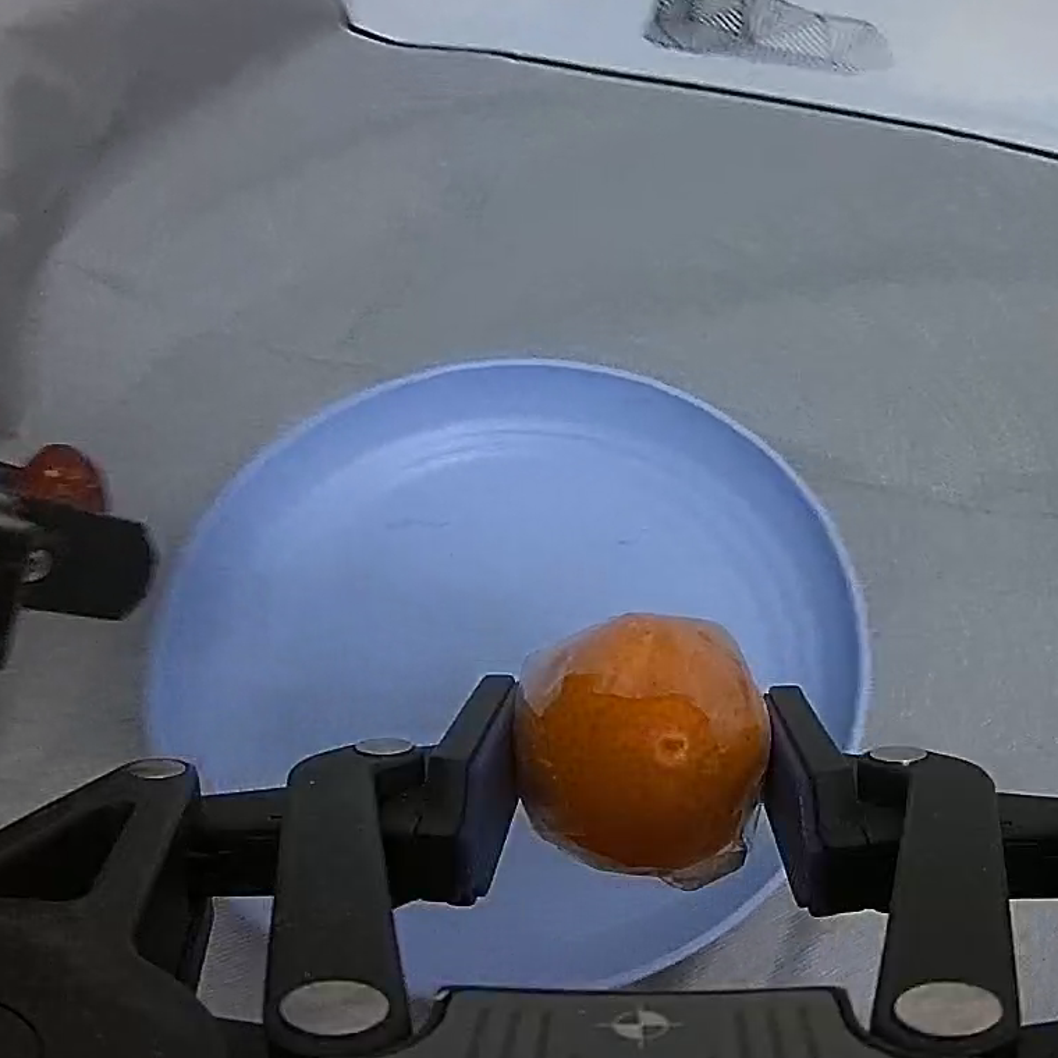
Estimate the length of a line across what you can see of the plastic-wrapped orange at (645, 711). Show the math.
Physical size ≈ 3.3 cm
Edges: (609, 870), (668, 615)
Size in the image = √((668 − 609)² + (870 − 615)²) = 262 px
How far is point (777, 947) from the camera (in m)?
0.242
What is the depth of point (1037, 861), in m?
0.088
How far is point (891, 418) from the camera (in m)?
0.350
